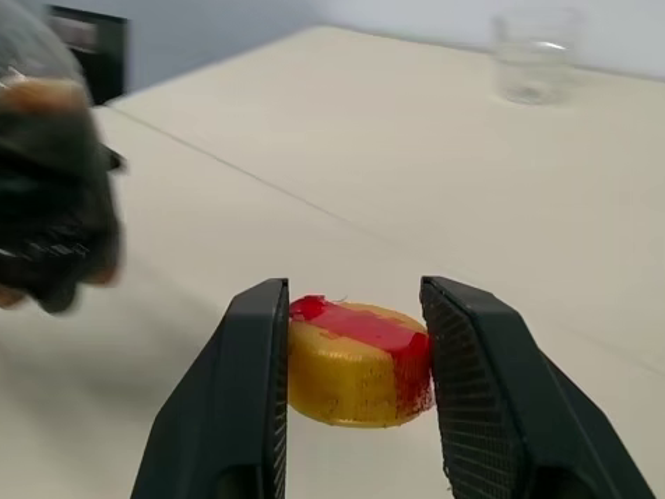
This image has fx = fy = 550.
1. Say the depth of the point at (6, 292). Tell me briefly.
Depth: 0.221 m.
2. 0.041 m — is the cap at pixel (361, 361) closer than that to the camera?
No.
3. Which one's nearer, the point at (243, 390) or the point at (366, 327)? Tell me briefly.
The point at (243, 390), by the look of it.
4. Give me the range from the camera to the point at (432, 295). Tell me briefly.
About 0.098 m.
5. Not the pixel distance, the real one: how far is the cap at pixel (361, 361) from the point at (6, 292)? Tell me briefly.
About 0.194 m.
